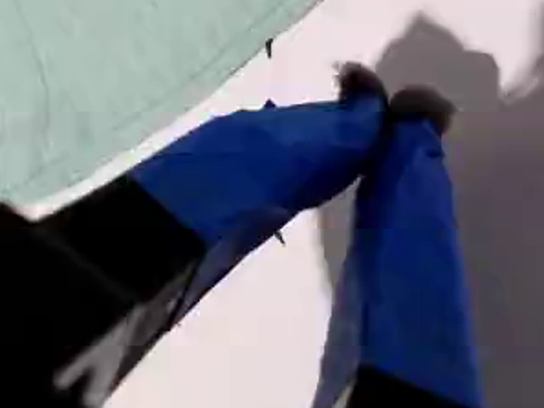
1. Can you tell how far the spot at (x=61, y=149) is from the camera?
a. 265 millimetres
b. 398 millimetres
a.
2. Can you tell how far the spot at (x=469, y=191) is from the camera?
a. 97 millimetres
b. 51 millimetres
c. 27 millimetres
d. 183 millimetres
d.
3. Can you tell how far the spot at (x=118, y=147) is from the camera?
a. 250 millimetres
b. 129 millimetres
a.
